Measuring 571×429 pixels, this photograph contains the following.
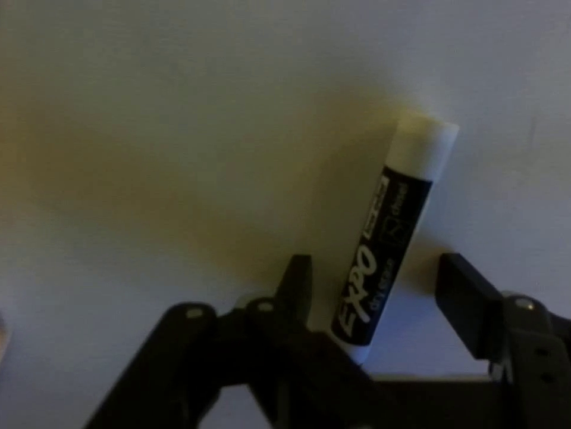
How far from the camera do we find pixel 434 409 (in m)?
0.086

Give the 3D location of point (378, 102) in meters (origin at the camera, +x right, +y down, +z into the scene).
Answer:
(0.031, -0.038, 0.147)

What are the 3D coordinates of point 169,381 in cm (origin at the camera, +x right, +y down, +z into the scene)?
(-2.4, 3.5, 9.2)

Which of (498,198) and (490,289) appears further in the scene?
(498,198)

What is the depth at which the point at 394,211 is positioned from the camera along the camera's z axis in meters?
0.144

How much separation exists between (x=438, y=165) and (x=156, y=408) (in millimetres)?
108

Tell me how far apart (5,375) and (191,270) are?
0.306ft

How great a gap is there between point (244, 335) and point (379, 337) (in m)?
0.086

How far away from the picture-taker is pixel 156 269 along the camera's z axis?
0.168 m

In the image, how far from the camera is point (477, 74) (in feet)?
0.473

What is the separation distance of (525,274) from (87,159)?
171 mm

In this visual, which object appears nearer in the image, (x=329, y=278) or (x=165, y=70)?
(x=165, y=70)

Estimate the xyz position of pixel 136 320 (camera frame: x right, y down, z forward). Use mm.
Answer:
(-60, 43, 176)

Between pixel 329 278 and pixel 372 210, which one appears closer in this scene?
pixel 372 210

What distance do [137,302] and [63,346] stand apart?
3.8cm

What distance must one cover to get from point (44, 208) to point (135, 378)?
0.091 meters

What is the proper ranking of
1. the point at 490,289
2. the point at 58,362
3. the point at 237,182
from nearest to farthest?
1. the point at 490,289
2. the point at 237,182
3. the point at 58,362

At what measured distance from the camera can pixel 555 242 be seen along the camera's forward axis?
16.9 centimetres

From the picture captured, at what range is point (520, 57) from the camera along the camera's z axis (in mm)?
143

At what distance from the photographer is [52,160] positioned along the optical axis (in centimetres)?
15.0

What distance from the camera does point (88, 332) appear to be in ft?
0.582

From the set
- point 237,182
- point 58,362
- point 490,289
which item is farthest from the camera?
point 58,362

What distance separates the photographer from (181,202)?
0.158 metres
